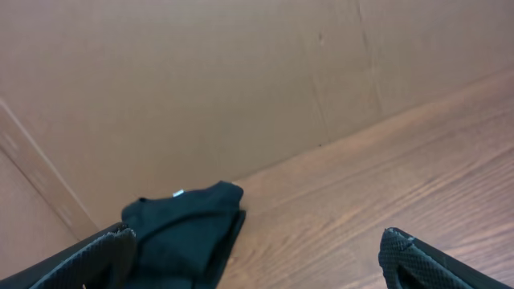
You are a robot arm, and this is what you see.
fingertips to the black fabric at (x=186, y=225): 36.2 cm.
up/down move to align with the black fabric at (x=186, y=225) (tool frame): Down by 23.2 cm.
